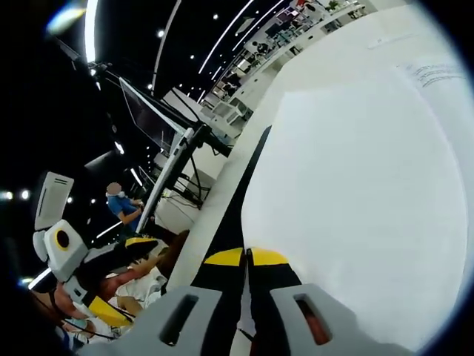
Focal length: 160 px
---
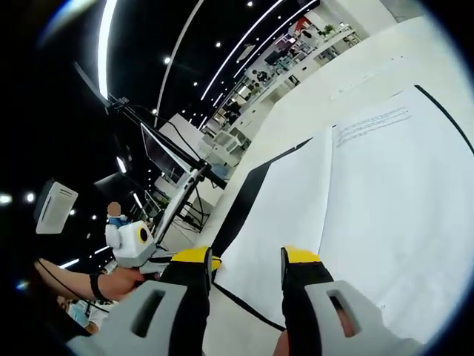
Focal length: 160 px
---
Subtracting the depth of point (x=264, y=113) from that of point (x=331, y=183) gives -222 centimetres.
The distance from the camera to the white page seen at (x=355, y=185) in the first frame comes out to 10 centimetres.
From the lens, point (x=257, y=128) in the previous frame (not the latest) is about 38 centimetres away.
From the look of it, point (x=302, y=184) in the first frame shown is 14 centimetres from the camera.
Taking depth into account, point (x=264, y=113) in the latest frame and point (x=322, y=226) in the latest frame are 255 centimetres apart.
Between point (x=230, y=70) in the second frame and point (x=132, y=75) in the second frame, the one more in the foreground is point (x=132, y=75) in the second frame.
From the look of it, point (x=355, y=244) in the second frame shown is 10 centimetres from the camera.
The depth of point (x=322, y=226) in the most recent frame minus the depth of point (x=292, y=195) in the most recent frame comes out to -8 centimetres.
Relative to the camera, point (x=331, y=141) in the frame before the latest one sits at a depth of 14 centimetres.
